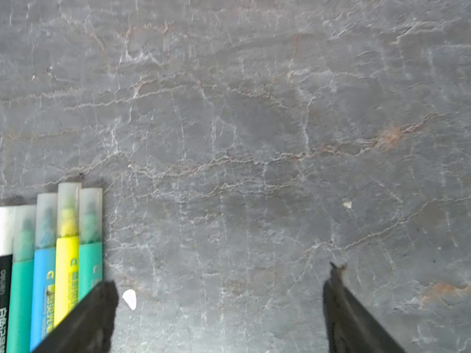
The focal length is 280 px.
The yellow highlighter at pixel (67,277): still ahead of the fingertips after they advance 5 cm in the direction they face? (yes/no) Yes.
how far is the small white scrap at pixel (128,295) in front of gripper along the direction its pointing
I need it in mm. 68 mm.
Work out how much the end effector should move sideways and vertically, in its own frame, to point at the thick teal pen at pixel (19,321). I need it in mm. Left by 127 mm / down by 98 mm.
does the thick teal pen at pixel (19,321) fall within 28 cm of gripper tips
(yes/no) Yes.
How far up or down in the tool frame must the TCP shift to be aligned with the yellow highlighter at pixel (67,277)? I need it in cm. Down by 7.8 cm.
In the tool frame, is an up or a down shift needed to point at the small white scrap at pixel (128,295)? Down.
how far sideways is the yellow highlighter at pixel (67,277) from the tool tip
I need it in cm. Left by 9.8 cm.
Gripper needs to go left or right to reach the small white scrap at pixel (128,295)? Left.
